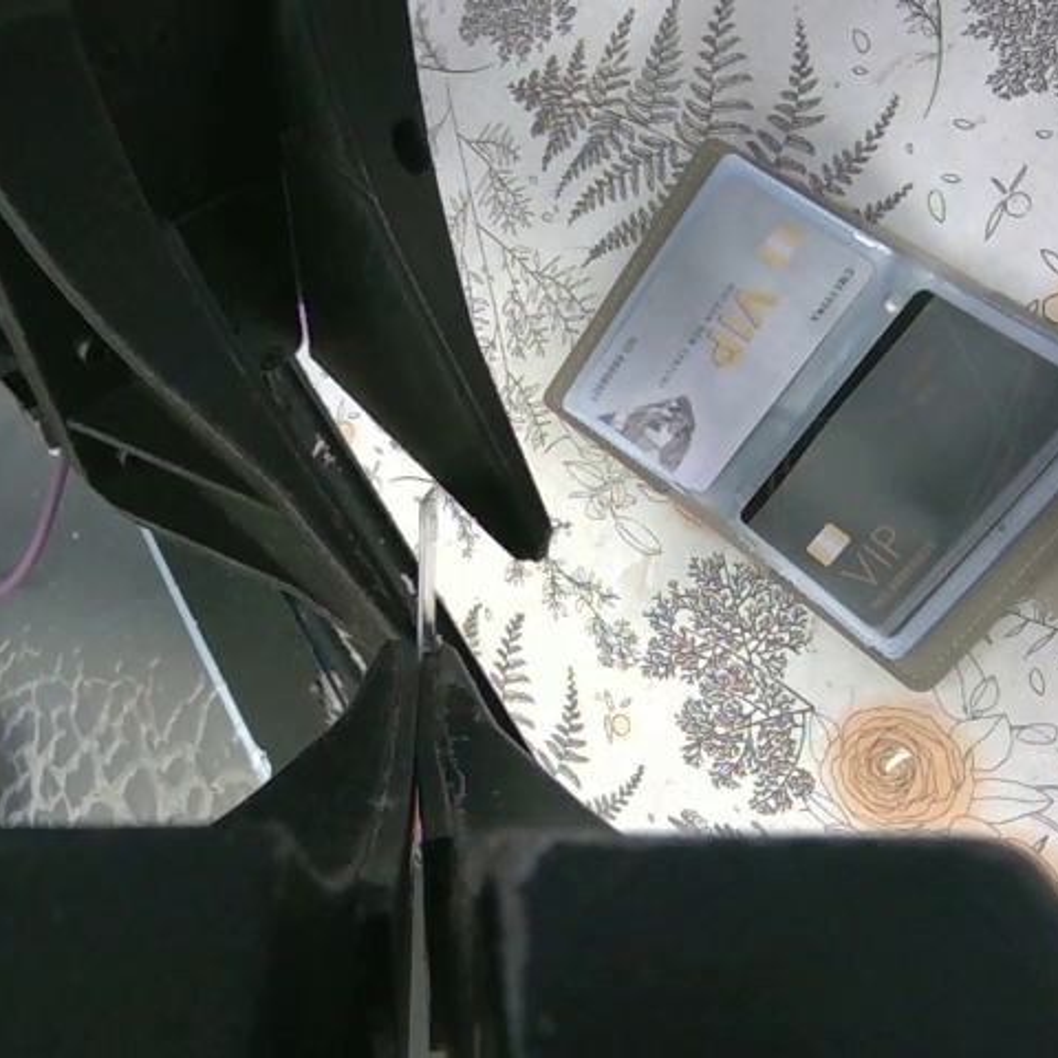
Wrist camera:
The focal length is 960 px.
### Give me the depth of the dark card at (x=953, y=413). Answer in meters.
0.267 meters

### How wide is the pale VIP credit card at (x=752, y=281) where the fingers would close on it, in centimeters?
5.7 centimeters

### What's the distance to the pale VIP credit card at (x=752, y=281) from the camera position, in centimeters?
29.5 centimeters

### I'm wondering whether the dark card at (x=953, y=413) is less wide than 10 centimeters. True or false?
True

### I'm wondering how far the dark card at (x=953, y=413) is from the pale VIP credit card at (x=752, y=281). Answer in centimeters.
7.1 centimeters

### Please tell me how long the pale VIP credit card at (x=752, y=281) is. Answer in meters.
0.088 meters

